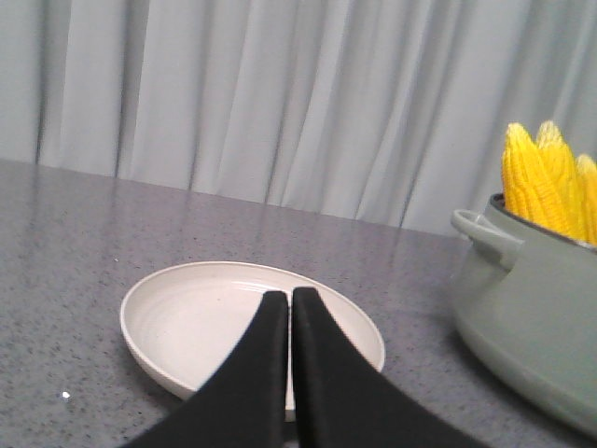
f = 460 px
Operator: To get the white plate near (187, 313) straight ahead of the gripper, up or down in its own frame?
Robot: down
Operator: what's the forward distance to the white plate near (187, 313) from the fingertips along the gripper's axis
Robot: 21.5 cm
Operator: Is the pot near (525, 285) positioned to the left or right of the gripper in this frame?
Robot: right
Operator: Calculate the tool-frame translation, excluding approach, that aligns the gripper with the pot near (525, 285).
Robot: 18.0 cm right and 11.1 cm down
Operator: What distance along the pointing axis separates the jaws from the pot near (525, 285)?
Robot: 19.6 cm
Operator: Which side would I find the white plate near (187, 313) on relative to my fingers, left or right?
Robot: left
